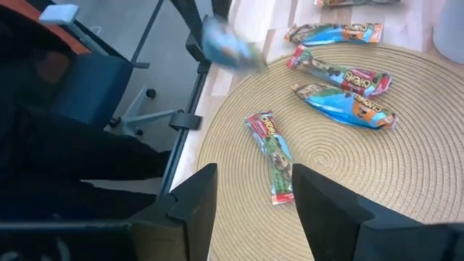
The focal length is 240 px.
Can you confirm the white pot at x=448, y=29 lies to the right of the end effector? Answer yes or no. yes
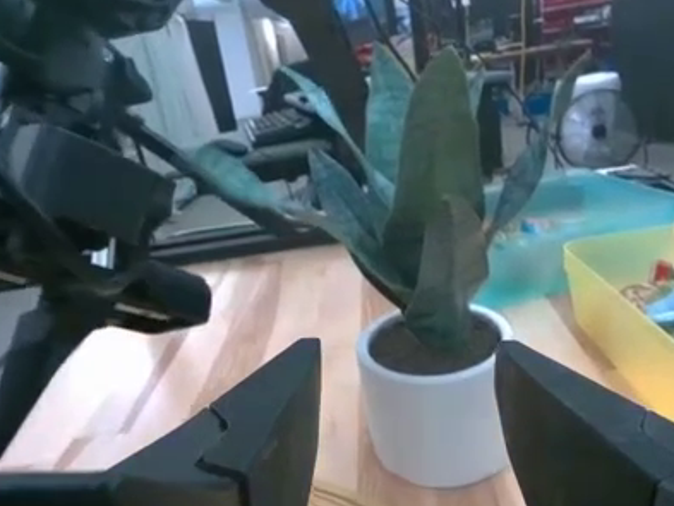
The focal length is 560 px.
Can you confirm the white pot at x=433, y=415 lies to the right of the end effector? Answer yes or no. yes
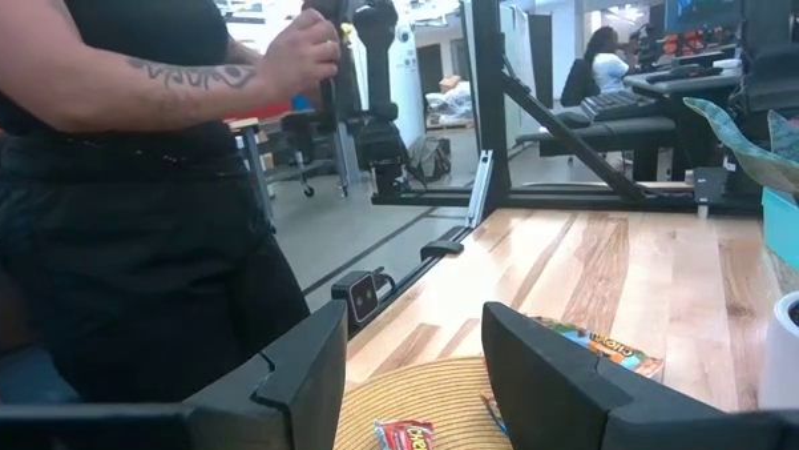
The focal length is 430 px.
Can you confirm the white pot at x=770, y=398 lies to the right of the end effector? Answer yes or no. yes
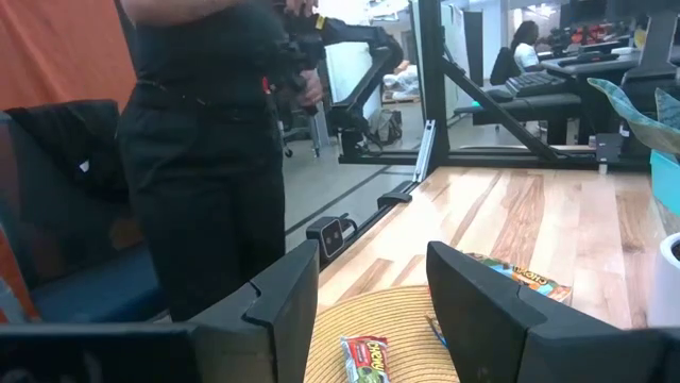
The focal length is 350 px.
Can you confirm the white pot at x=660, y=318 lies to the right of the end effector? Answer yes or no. yes
